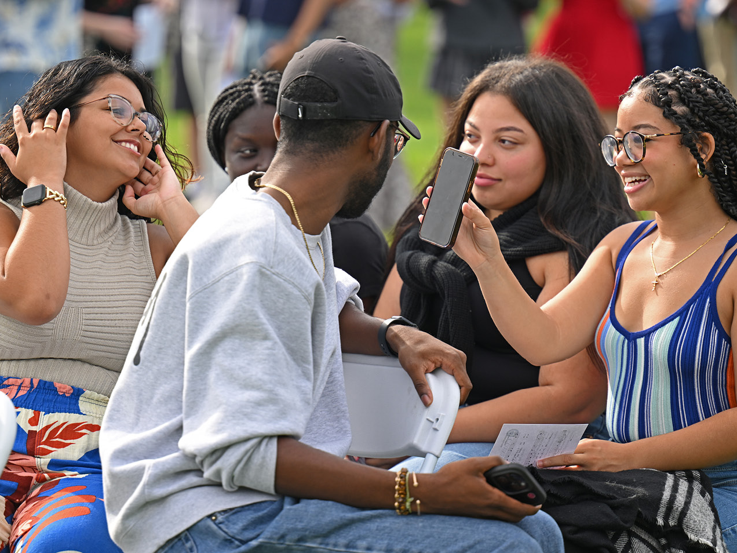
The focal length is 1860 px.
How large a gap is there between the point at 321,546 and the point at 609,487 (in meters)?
1.06

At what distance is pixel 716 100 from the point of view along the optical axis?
5.31m

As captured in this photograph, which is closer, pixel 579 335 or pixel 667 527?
pixel 667 527

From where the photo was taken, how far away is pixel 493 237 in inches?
208

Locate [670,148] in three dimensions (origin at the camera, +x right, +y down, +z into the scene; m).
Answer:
(0.86, -0.37, 5.32)

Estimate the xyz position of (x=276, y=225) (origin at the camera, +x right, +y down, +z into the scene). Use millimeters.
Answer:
(-206, -113, 4149)

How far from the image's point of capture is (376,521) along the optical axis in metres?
4.03

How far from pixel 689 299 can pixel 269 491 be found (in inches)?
68.8

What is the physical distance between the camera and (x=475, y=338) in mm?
6518

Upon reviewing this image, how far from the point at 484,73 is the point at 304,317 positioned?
310 cm

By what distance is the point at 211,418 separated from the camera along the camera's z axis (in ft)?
12.7

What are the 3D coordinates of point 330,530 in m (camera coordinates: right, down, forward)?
(-0.08, 0.55, 4.02)

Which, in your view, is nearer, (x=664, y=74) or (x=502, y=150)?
(x=664, y=74)

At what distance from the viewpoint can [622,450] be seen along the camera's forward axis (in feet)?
17.3

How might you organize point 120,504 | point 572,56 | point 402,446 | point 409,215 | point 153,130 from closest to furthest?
1. point 120,504
2. point 402,446
3. point 153,130
4. point 409,215
5. point 572,56

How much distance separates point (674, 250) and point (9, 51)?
6618mm

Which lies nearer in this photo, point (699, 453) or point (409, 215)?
point (699, 453)

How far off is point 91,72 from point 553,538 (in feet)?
7.35

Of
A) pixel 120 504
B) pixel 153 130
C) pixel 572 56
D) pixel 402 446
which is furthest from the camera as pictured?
pixel 572 56

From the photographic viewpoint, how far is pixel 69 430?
5179 mm

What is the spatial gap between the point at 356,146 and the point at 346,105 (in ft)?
0.59

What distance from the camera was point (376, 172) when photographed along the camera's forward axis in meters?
4.62

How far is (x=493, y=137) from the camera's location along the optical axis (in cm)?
671
